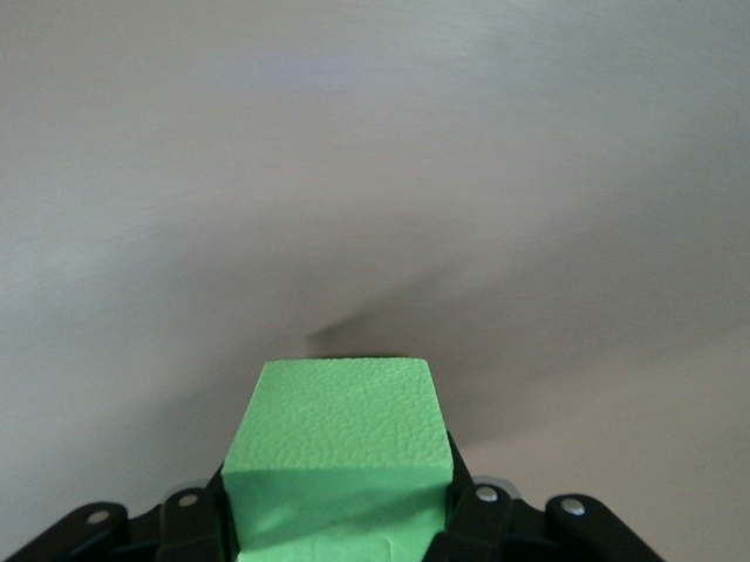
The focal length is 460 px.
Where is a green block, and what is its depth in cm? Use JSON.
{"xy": [336, 473], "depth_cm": 11.6}
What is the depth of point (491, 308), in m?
0.184
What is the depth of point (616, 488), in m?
0.209
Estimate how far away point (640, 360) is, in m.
0.191
